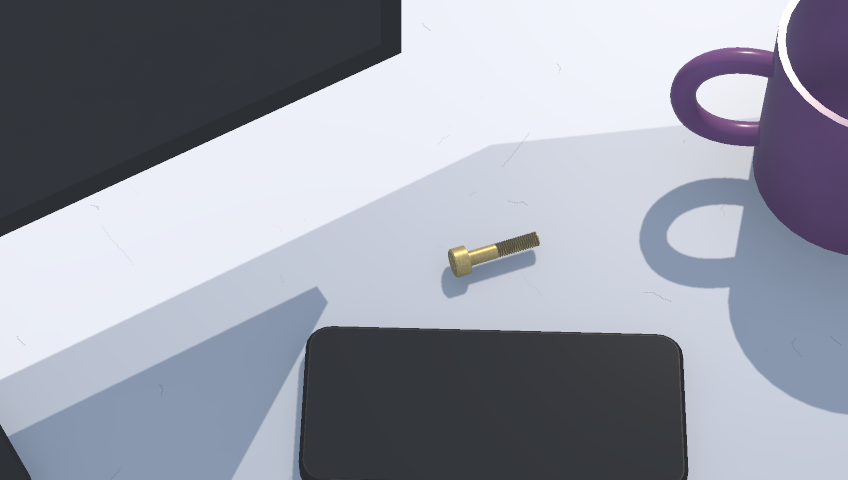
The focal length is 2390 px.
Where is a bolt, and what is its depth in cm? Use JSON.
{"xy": [488, 253], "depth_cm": 91.8}
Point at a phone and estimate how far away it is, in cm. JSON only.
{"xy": [491, 405], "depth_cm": 87.9}
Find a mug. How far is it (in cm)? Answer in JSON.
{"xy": [789, 118], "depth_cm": 89.3}
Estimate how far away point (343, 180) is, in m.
0.947
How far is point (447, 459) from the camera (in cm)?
86.6
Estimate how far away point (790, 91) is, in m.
0.884
